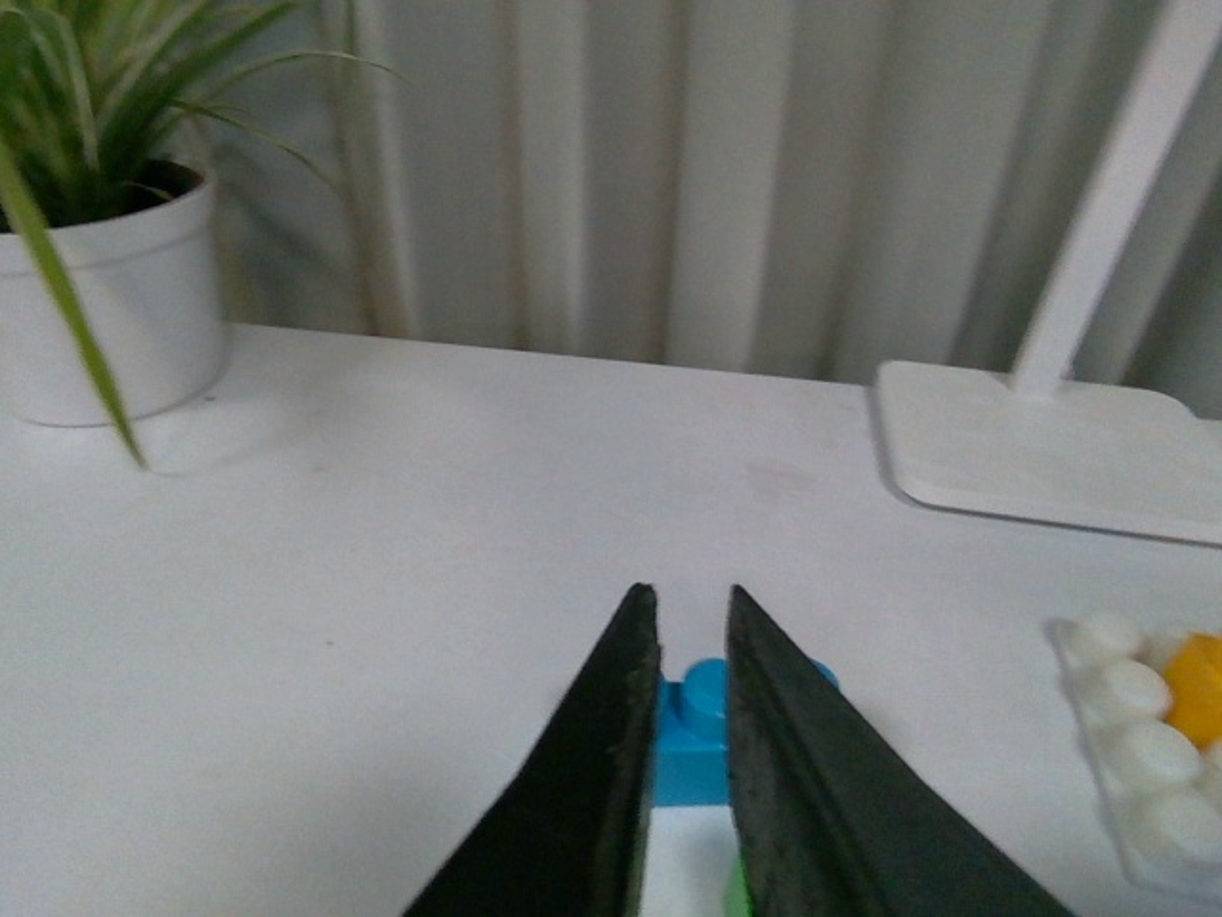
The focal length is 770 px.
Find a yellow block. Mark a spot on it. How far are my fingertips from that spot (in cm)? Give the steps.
Where the fingertips would meet: pixel (687, 608), depth: about 10.2 cm
Yellow block: pixel (1194, 673), depth: about 32.0 cm
Forward = object depth - fingertip depth = 32.0 - 10.2 = 21.8 cm
Right of the fingertips: about 23.7 cm
Down from the fingertips: about 6.8 cm
Total distance = sqrt(forward^2 + right^2 + down^2) = sqrt(21.8^2 + 23.7^2 + 6.8^2) = 32.9 cm
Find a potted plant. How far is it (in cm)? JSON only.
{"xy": [79, 86], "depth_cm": 41.3}
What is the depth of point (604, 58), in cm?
54.1
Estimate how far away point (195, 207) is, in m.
0.465
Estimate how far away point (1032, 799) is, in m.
0.306
